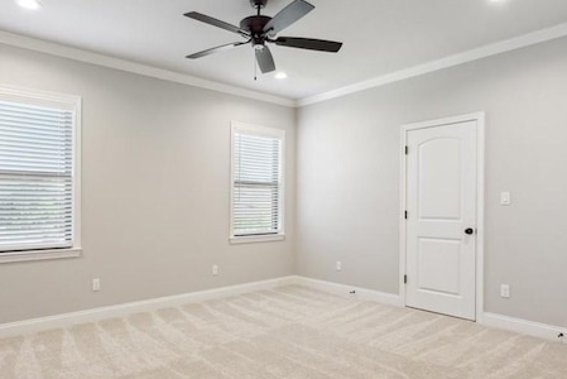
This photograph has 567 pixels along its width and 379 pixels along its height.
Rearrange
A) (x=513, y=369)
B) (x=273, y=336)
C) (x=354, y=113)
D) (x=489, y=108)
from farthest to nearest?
(x=354, y=113), (x=489, y=108), (x=273, y=336), (x=513, y=369)

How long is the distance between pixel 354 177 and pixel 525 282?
2246 mm

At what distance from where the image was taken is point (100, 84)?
414cm

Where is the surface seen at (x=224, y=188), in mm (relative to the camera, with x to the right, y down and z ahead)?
(-803, -4, 5241)

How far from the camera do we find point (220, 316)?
14.0ft

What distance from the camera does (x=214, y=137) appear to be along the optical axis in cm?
516

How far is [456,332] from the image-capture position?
3.94m

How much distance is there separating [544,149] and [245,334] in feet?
10.7

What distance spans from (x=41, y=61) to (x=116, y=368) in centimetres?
297

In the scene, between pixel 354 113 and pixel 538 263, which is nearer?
pixel 538 263

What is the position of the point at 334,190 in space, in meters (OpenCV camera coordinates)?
(0.69, 0.02, 5.66)

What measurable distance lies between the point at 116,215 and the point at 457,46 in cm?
396

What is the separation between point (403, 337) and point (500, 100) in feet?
8.31

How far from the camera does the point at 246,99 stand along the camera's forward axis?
5.56m

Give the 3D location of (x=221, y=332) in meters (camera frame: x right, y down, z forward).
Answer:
(-0.60, 1.38, 3.71)

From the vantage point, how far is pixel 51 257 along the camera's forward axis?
3.70m

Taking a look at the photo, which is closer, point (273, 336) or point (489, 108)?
point (273, 336)

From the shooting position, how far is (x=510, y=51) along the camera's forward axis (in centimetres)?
417

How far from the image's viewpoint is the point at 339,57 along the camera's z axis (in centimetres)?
441

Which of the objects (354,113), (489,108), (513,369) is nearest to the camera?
(513,369)

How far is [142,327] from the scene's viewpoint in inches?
149

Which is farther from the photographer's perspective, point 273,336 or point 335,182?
point 335,182

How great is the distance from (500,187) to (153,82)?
3.89 meters
